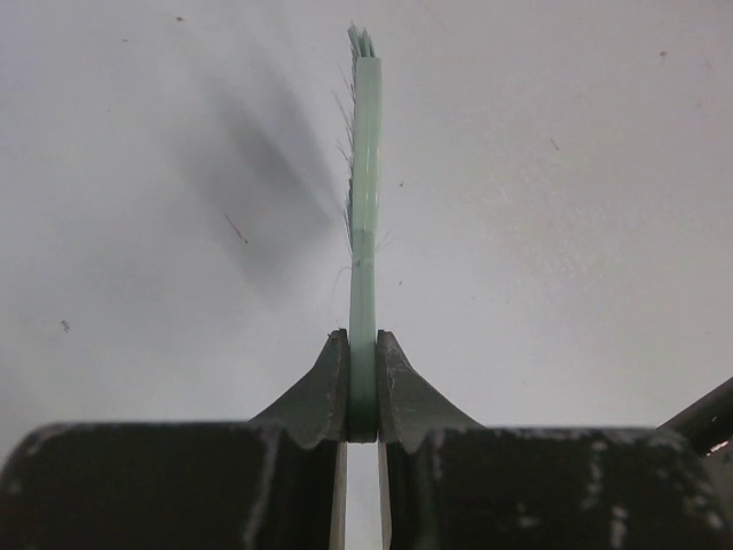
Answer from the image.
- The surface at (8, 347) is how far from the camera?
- 31.0cm.
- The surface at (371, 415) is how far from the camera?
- 13.1cm.
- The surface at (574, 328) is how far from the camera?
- 34.2cm.
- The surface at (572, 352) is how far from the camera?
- 34.4cm.
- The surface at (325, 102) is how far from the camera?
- 31.0cm.
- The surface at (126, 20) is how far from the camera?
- 29.4cm.
